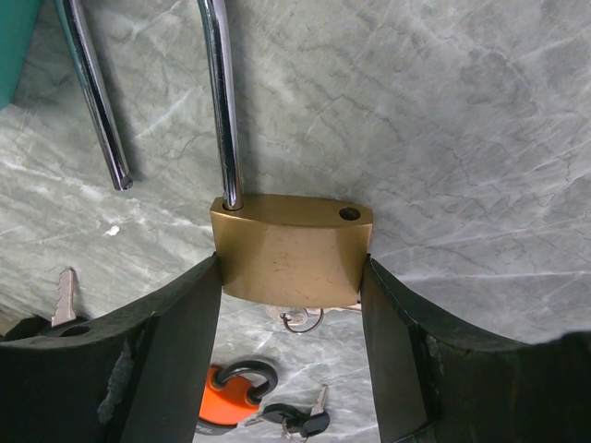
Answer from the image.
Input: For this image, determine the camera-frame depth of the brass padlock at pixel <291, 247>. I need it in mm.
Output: 125 mm.
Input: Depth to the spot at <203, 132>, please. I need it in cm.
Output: 11.9 cm.
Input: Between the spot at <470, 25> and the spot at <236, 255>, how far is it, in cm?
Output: 10.1 cm.
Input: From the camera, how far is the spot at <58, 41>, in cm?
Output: 10.3 cm.
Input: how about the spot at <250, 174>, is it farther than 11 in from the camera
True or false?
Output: False.
